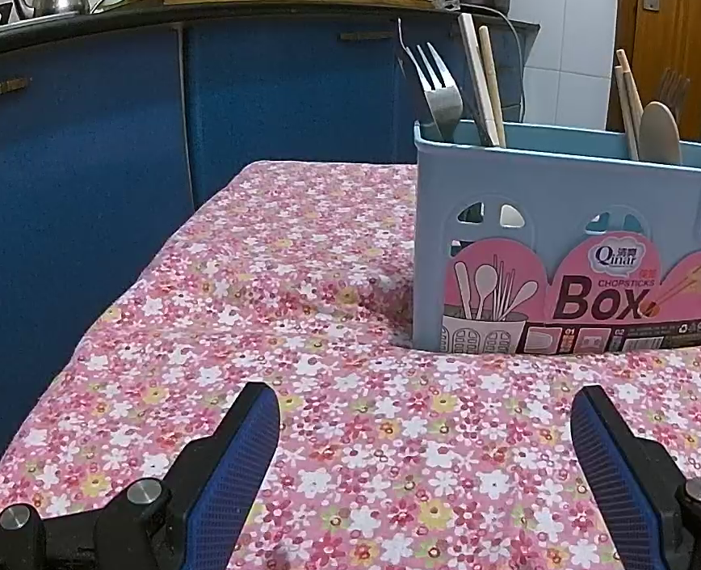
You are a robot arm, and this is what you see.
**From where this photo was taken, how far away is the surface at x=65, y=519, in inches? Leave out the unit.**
2.9

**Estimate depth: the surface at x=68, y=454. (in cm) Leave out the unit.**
19.0

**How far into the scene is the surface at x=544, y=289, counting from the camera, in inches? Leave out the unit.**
9.0

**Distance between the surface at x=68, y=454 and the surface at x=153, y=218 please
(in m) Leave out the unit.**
0.440

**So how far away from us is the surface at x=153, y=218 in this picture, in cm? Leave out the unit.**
58.5

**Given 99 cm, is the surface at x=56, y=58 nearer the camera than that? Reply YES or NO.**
YES

